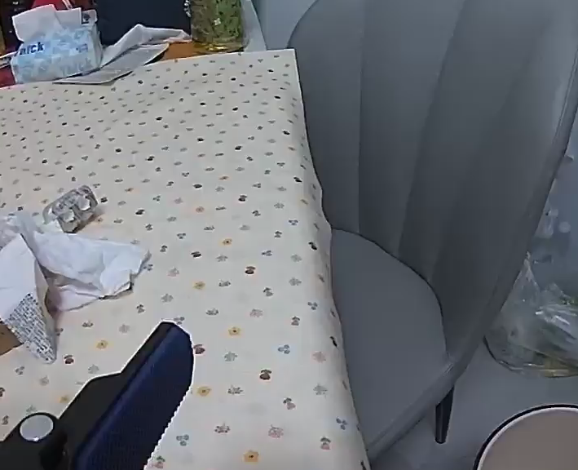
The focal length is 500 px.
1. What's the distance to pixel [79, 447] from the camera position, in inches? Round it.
roughly 3 inches
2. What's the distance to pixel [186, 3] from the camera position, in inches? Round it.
roughly 29 inches
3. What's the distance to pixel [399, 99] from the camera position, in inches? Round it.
roughly 27 inches
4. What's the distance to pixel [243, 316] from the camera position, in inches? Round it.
roughly 13 inches
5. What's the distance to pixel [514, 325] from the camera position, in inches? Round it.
roughly 40 inches
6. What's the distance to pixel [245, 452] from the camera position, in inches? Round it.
roughly 10 inches
